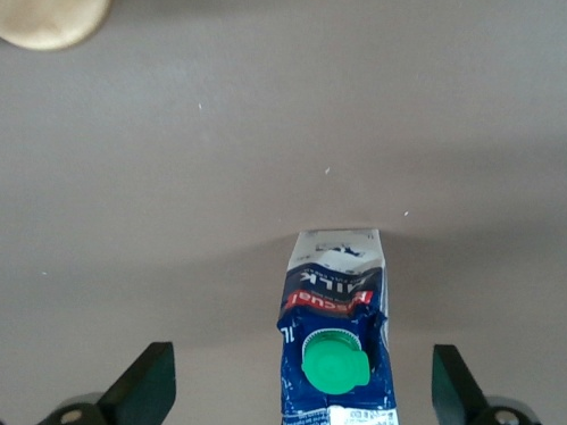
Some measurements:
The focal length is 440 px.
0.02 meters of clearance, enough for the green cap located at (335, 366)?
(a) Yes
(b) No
(b)

